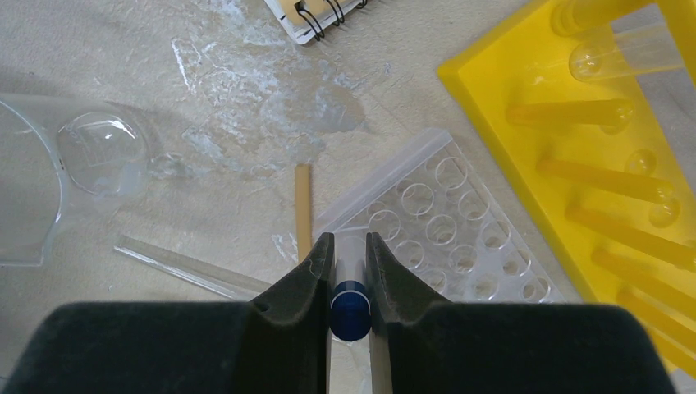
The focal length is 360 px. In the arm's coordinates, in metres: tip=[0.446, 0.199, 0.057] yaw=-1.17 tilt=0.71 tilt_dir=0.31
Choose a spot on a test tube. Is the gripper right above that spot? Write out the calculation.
Test tube: at (351, 322)
Going straight down, the gripper lands at: (344, 215)
Gap right in the picture ≈ -0.004 m
Gap up in the picture ≈ -0.009 m
Picture right, in the arm's axes = (cos(yaw), sin(yaw)) = (cos(-1.17), sin(-1.17)) = (0.390, -0.921)
Picture up, in the arm's axes = (-sin(yaw), cos(yaw)) = (0.921, 0.390)
Move = gap right × picture right + gap up × picture up = -0.004 × (0.390, -0.921) + (-0.009) × (0.921, 0.390) = (-0.010, 0.000) m
New position = tip + move = (0.446, 0.199) + (-0.010, 0.000) = (0.436, 0.199) m
Length of the move = √((-0.010)² + 0.000²) = 0.010 m
Lined up (within 0.02 m)? 0.010 < 0.02, so yes
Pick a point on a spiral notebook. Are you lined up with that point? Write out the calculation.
Spiral notebook: at (305, 16)
Going straight down, the gripper lands at: (344, 215)
Gap right in the picture ≈ -0.019 m
Gap up in the picture ≈ 0.095 m
Picture right, in the arm's axes = (cos(yaw), sin(yaw)) = (cos(-1.17), sin(-1.17)) = (0.390, -0.921)
Picture up, in the arm's axes = (-sin(yaw), cos(yaw)) = (0.921, 0.390)
Move = gap right × picture right + gap up × picture up = -0.019 × (0.390, -0.921) + 0.095 × (0.921, 0.390) = (0.080, 0.055) m
New position = tip + move = (0.446, 0.199) + (0.080, 0.055) = (0.526, 0.254) m
Length of the move = √(0.080² + 0.055²) = 0.097 m
Lined up (within 0.02 m)? 0.097 ≥ 0.02, so no
